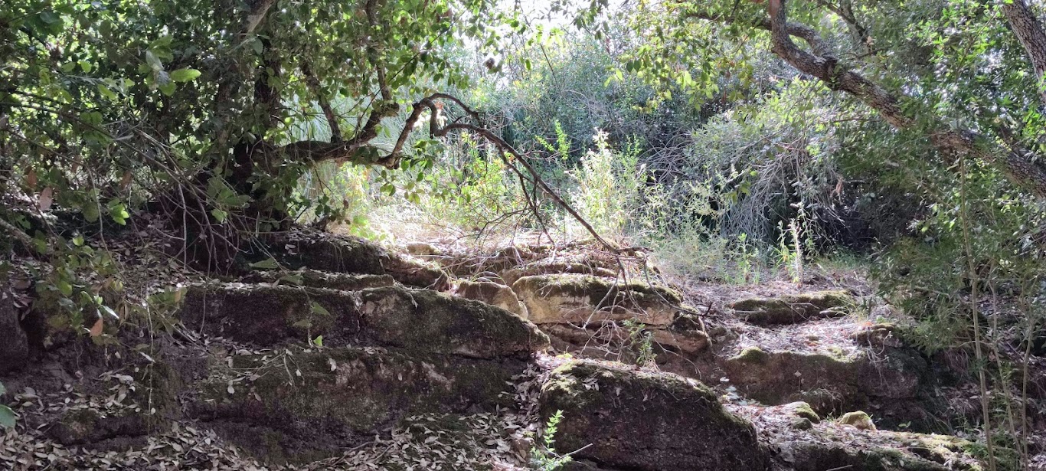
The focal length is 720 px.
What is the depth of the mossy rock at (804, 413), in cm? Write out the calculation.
Opposite edges: (783, 405), (820, 420)
Actual span ~ 25.0 cm
Span in the image = sqrt((820 - 783)**2 + (420 - 405)**2) = 40 px
Depth = focal length * actual span / span in the image = 720 * 25.0 / 40 = 450.0 cm
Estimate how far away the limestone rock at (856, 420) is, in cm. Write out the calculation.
Opposite edges: (837, 420), (876, 429)
Actual span ~ 26.8 cm
Span in the image = sqrt((876 - 837)**2 + (429 - 420)**2) = 40 px
Depth = focal length * actual span / span in the image = 720 * 26.8 / 40 = 482.4 cm
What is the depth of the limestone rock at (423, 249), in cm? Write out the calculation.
Opposite edges: (407, 250), (441, 250)
Actual span ~ 28.1 cm
Span in the image = 441 - 407 = 34 px
Depth = focal length * actual span / span in the image = 720 * 28.1 / 34 = 595.1 cm
